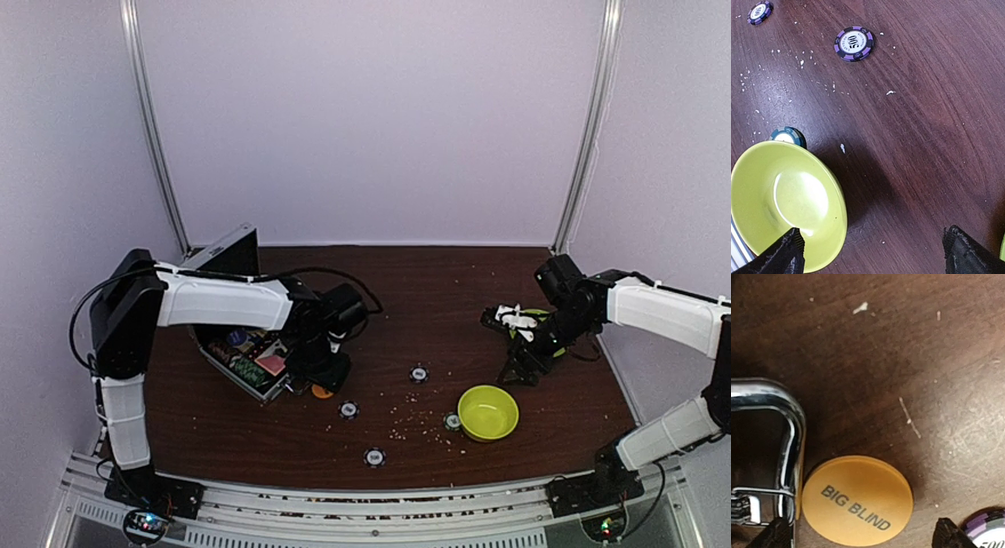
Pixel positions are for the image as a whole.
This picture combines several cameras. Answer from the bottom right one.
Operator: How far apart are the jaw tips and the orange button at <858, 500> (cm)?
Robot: 1.5 centimetres
